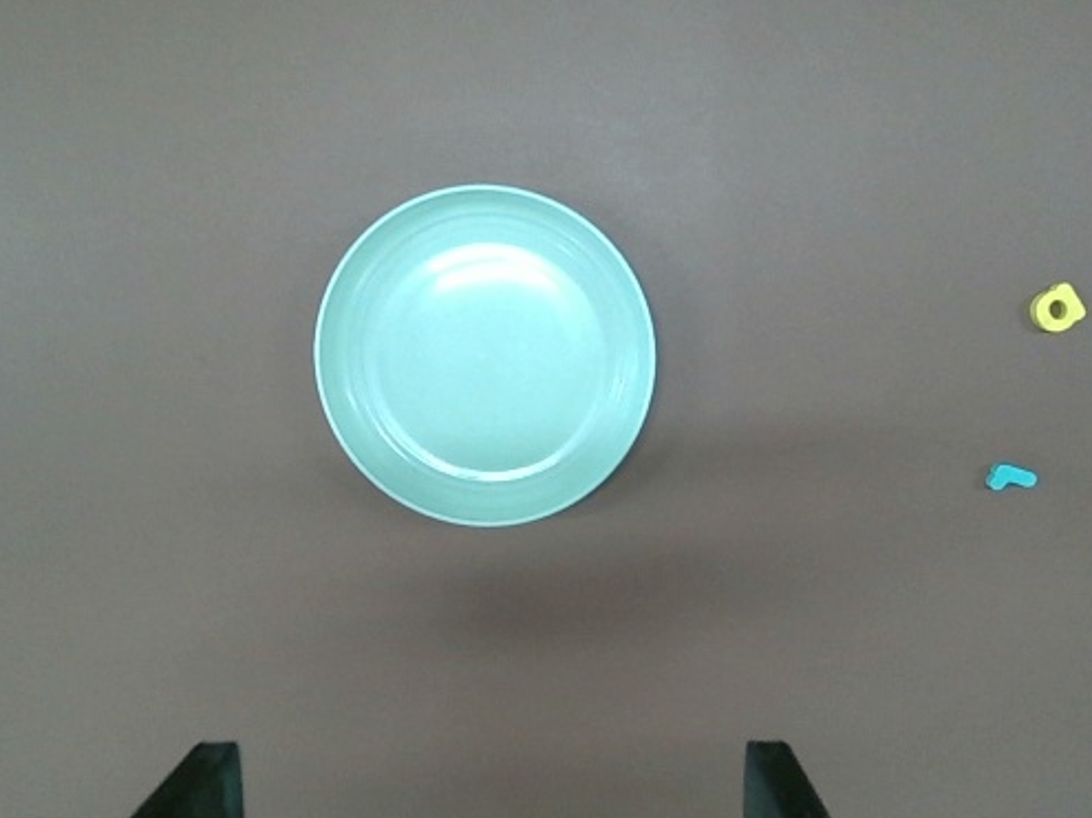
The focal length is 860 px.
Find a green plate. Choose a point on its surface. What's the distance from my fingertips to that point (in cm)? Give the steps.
Where the fingertips would meet: at (496, 760), depth ≈ 16.4 cm
Green plate: at (486, 338), depth ≈ 51.2 cm
Forward = object depth - fingertip depth = 51.2 - 16.4 = 34.8 cm
Right of the fingertips ≈ -2.7 cm
Down from the fingertips ≈ -12.1 cm
Total distance = sqrt(forward^2 + right^2 + down^2) = sqrt(34.8^2 + (-2.7)^2 + (-12.1)^2) = 36.9 cm
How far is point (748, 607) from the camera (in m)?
0.54
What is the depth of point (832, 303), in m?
0.50
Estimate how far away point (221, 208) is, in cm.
51.2
